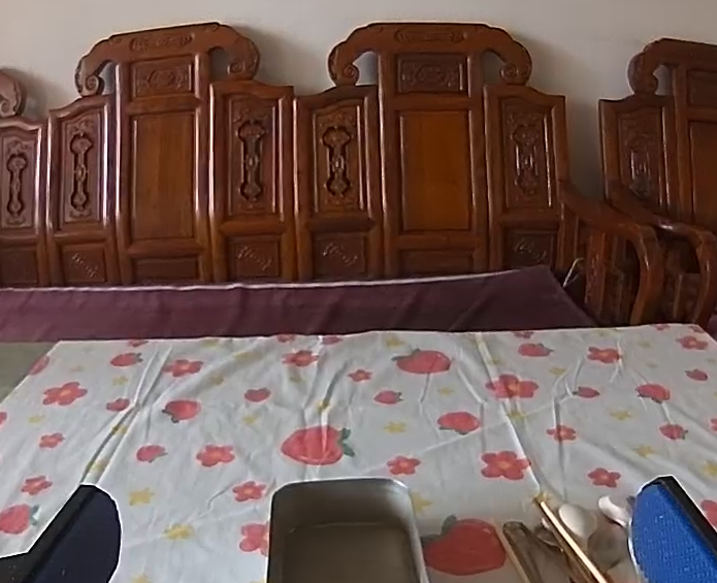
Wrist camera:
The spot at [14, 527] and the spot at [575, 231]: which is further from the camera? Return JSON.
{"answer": "spot at [575, 231]"}
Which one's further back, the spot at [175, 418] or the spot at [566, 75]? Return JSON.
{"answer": "spot at [566, 75]"}
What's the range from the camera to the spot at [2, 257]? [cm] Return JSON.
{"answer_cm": 163}
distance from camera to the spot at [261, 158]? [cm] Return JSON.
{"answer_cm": 159}
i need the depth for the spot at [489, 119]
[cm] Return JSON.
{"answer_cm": 156}
